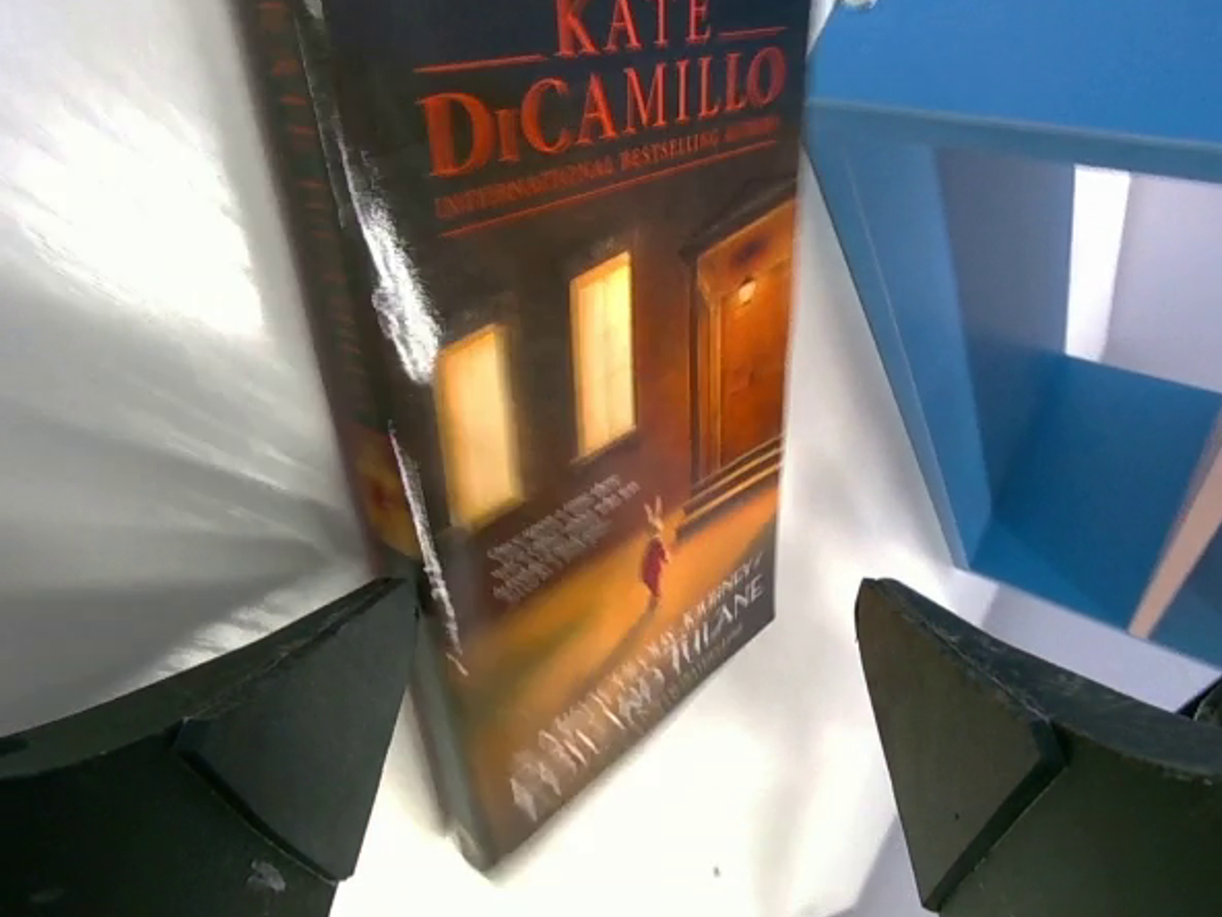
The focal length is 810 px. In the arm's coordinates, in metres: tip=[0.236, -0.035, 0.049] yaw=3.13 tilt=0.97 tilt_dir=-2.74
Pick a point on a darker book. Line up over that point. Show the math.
Darker book: pixel (539, 184)
Where the gripper would land: (521, 535)
Offset right in the picture ≈ 0.011 m
Offset up in the picture ≈ 0.067 m
Picture right, in the arm's axes = (cos(yaw), sin(yaw)) = (cos(3.13), sin(3.13)) = (-1.000, 0.012)
Picture up, in the arm's axes = (-sin(yaw), cos(yaw)) = (-0.012, -1.000)
Move = offset right × picture right + offset up × picture up = 0.011 × (-1.000, 0.012) + 0.067 × (-0.012, -1.000) = (-0.012, -0.067) m
Target = tip + move = (0.236, -0.035) + (-0.012, -0.067) = (0.224, -0.102) m
Distance to move = √((-0.012)² + (-0.067)²) = 0.068 m
Lined up already (within 0.02 m)? 0.068 ≥ 0.02, so no
